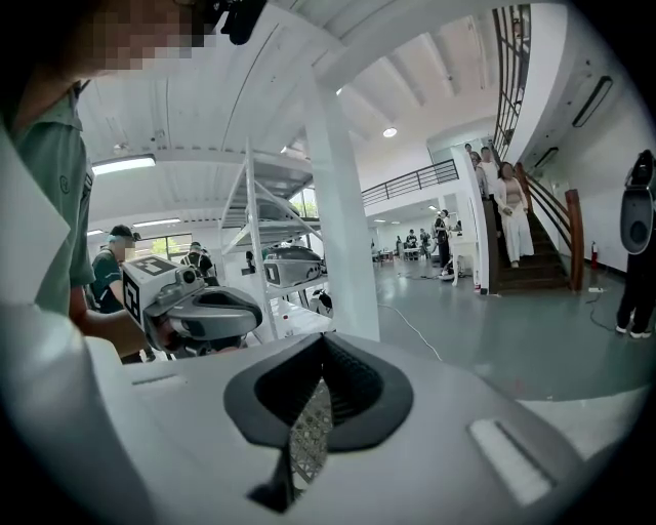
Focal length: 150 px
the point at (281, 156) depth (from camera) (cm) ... 93.2
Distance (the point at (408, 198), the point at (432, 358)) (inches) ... 244.1
